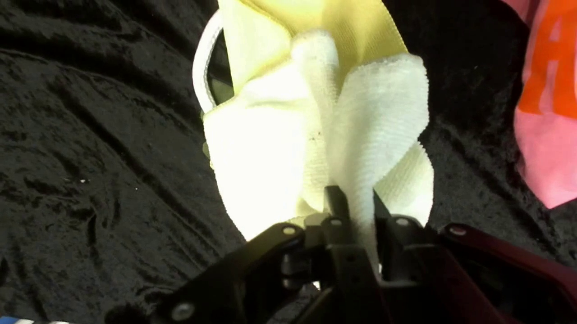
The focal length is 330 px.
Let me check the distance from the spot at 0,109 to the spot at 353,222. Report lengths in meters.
0.448 meters.
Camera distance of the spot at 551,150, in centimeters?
25.9 centimeters.
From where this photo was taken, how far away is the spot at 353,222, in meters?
0.142 meters.
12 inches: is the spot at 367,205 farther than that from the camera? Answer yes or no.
No.
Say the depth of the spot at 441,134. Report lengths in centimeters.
31.6 centimeters.
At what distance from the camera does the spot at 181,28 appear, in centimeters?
30.8 centimeters.
